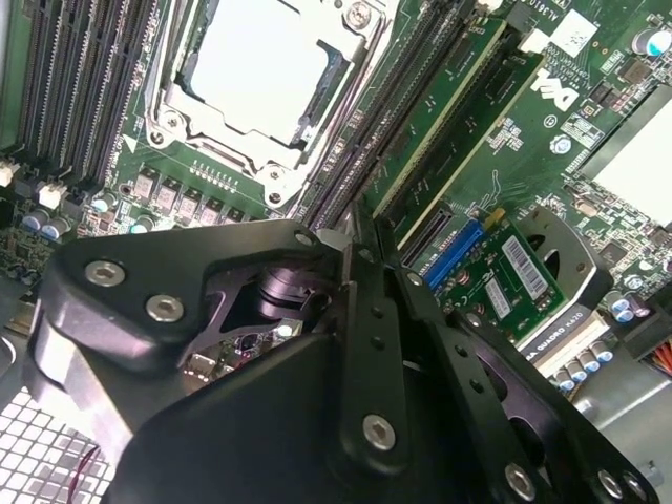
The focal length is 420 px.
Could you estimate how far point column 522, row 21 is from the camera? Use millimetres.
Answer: 134 mm
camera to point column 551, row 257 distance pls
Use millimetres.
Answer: 147 mm
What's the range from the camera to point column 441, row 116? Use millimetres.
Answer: 145 mm
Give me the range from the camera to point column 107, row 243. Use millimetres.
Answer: 78 mm
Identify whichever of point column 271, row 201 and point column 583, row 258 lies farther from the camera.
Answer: Point column 271, row 201
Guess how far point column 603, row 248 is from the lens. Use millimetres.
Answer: 199 mm
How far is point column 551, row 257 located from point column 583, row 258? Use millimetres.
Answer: 15 mm
